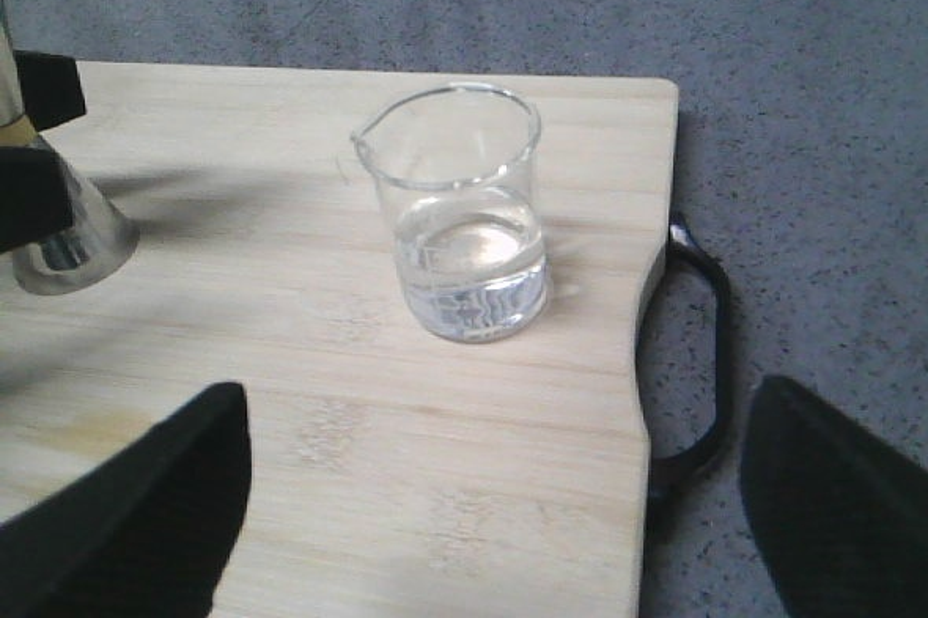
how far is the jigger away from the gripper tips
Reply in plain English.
Distance from the fingertips to the jigger: 199 millimeters.
